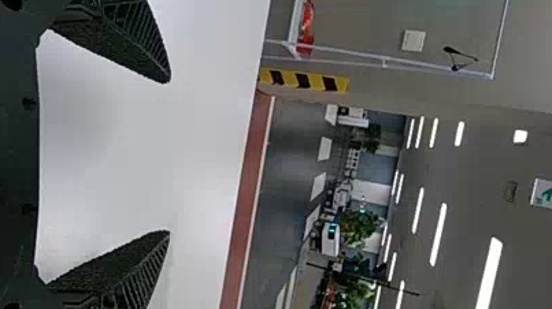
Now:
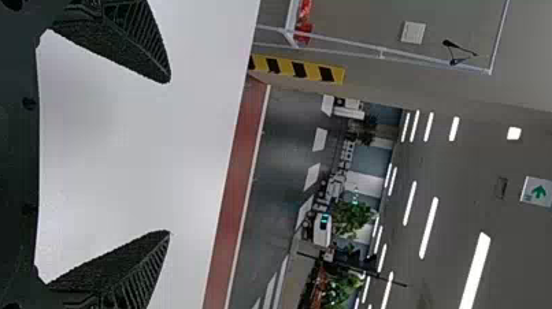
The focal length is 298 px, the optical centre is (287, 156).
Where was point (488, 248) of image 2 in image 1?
[500, 253]
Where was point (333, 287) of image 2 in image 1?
[343, 298]
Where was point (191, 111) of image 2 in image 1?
[207, 123]
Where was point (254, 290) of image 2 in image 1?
[263, 303]
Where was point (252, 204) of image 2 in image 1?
[260, 215]
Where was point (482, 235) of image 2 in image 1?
[494, 241]
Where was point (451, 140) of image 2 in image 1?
[456, 145]
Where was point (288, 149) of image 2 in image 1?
[293, 159]
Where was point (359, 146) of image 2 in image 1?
[364, 155]
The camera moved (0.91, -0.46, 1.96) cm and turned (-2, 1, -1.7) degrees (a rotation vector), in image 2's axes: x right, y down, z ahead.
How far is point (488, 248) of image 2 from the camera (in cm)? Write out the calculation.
In image 1: (500, 253)
Lens distortion: small
With the camera's turn undone = (500, 253) rotated by (2, -1, 1.7) degrees = (487, 247)
Parallax in x = 487 - 488 = -1 px, too small to triangulate
Estimated depth ≈ 341.9 cm
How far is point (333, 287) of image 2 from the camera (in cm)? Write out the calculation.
In image 1: (343, 298)
Lens distortion: small
With the camera's turn undone = (343, 298) rotated by (2, -1, 1.7) degrees = (333, 287)
Parallax in x = 333 - 333 = 0 px, too small to triangulate
Estimated depth ≈ 1193.8 cm
